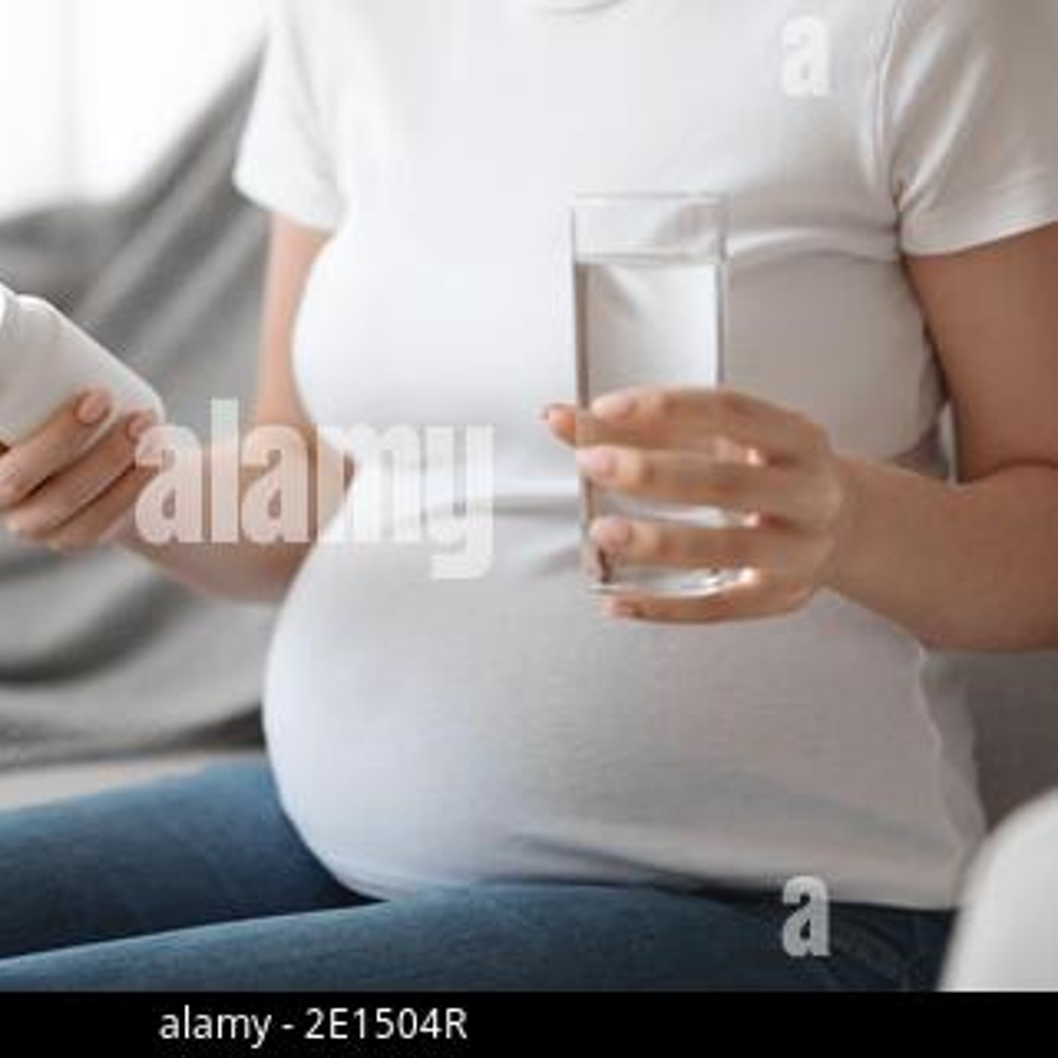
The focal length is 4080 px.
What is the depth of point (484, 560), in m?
1.65
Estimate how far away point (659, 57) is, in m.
1.65
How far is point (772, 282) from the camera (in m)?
1.63
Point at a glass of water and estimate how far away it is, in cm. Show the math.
Position in the image: (649, 345)
Edges: (646, 593), (649, 196)
Size in pixels = sqrt((649 - 646)^2 + (593 - 196)^2) = 397 px
True size: about 14.3 cm
Depth = focal length * true size / size in pixels = 4080 * 14.3 / 397 = 147.0 cm
